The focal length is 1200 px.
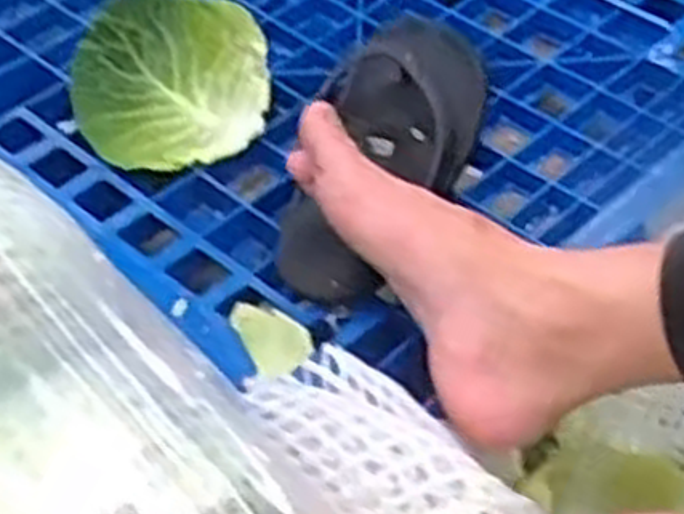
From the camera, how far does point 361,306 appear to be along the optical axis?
765 millimetres

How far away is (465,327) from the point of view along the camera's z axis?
0.666m

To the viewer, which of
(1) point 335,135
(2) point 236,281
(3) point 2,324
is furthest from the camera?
(2) point 236,281

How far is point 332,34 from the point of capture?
3.252ft

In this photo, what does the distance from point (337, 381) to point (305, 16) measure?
0.445m

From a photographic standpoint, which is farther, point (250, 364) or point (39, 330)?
point (250, 364)

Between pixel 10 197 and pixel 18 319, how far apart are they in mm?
57

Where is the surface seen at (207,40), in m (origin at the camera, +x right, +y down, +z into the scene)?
(-0.097, -0.158, 0.912)

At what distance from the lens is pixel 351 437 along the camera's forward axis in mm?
622

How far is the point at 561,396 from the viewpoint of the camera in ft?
2.123

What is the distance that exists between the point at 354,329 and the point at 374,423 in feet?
0.465

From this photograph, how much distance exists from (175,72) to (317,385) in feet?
1.107

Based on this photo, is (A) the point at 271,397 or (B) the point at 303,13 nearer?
(A) the point at 271,397

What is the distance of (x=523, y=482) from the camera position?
0.715 metres

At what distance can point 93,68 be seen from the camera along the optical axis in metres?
0.866

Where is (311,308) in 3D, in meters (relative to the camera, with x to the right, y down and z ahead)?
(-0.019, 0.033, 0.774)

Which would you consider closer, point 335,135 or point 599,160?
point 335,135

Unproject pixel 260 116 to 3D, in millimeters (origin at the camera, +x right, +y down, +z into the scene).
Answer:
(-58, -101, 891)

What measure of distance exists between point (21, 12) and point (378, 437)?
580 millimetres

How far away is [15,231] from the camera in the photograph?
22.12 inches

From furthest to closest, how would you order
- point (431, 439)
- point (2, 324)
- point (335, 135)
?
point (335, 135), point (431, 439), point (2, 324)

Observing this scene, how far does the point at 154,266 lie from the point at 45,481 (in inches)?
9.87

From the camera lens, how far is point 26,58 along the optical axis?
989 millimetres
